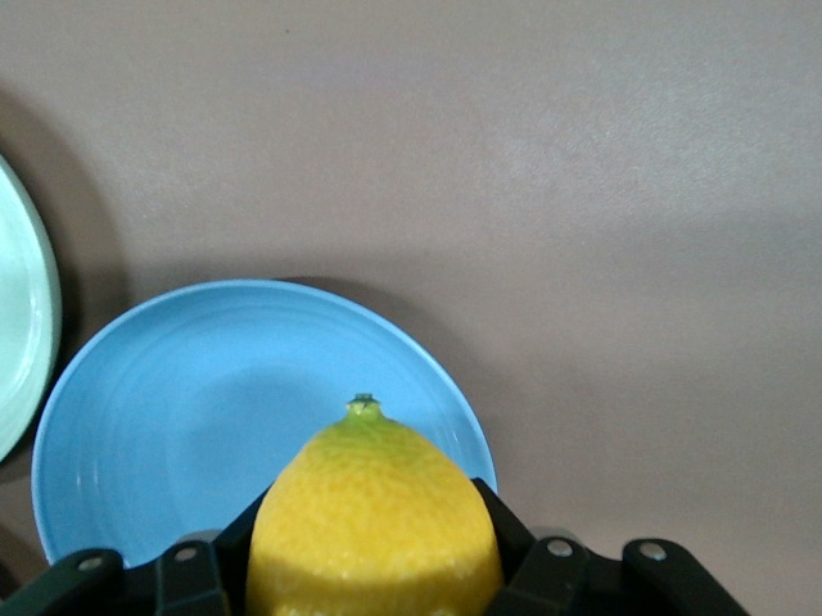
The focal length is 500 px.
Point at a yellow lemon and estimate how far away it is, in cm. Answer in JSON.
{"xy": [374, 526], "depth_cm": 10.7}
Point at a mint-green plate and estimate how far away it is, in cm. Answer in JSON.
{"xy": [23, 322], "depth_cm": 21.0}
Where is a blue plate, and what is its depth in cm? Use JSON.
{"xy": [181, 411], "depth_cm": 22.3}
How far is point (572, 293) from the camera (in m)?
0.22
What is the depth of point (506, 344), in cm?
22.2
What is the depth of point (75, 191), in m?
0.21
